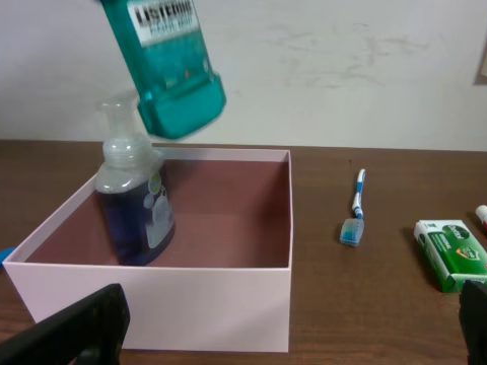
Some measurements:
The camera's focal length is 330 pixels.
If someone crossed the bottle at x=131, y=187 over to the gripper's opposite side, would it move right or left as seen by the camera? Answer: Right
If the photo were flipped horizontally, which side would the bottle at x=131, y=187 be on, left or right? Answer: Right
